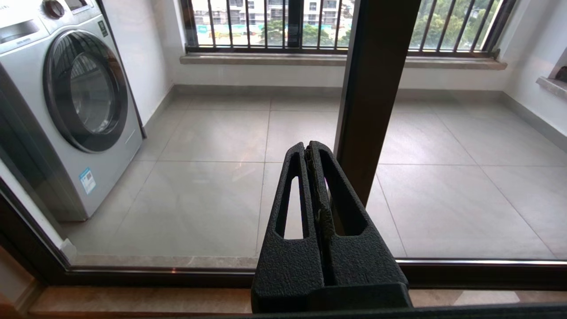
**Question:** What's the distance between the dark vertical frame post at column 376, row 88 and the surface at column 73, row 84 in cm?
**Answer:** The Euclidean distance from the dark vertical frame post at column 376, row 88 to the surface at column 73, row 84 measures 110.1 cm.

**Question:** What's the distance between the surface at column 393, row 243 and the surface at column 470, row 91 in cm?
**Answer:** The Euclidean distance from the surface at column 393, row 243 to the surface at column 470, row 91 measures 162.8 cm.

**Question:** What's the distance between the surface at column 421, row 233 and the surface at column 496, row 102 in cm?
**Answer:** The Euclidean distance from the surface at column 421, row 233 to the surface at column 496, row 102 measures 149.6 cm.

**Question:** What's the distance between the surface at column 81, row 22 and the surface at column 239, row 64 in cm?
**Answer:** The Euclidean distance from the surface at column 81, row 22 to the surface at column 239, row 64 measures 107.0 cm.

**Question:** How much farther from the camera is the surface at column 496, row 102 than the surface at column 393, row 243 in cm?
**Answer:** With the surface at column 393, row 243 set to zero depth, the surface at column 496, row 102 sits at 91.3 cm.

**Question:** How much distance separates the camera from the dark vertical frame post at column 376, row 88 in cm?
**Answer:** The distance between the lens and the dark vertical frame post at column 376, row 88 is 55.0 cm.

